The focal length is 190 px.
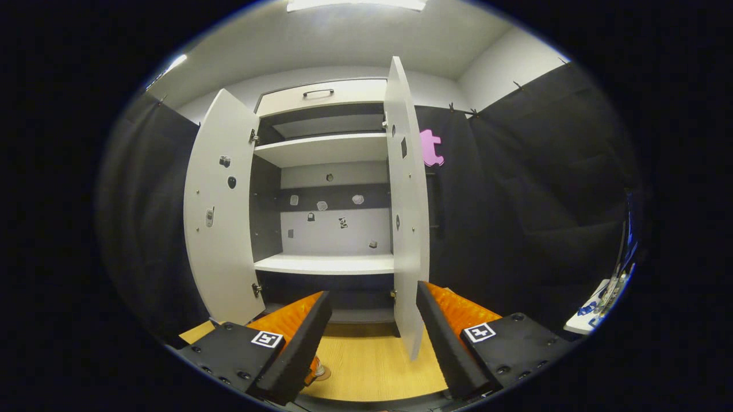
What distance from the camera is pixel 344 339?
0.510 metres

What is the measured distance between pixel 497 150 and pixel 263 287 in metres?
1.487

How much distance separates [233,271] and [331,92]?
758 mm

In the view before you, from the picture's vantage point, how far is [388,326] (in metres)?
0.596

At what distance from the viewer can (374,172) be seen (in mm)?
835

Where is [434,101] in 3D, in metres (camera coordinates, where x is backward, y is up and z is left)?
(-1.552, 1.262, -0.714)

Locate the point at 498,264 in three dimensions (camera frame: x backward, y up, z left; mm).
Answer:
(-872, -409, -826)

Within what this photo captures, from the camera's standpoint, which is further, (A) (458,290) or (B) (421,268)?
(A) (458,290)

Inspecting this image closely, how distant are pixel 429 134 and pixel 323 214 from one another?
33.55 inches

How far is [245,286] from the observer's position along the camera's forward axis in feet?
1.438

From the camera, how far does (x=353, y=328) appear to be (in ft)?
1.935

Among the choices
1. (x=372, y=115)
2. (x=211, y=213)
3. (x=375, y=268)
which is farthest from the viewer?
(x=372, y=115)

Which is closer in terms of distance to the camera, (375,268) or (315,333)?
(315,333)

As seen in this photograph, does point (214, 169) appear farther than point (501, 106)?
No

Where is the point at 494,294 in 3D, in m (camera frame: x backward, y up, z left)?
(-0.840, -0.644, -0.833)

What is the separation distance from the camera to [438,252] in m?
0.973

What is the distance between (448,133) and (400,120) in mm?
908

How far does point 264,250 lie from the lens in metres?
0.630

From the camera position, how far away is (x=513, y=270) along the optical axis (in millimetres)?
764

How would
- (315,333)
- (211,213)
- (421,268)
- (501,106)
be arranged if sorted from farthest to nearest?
(501,106), (211,213), (421,268), (315,333)

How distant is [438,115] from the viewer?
1.074 metres

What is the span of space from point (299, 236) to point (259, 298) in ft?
1.264

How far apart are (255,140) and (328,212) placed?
47.8 centimetres
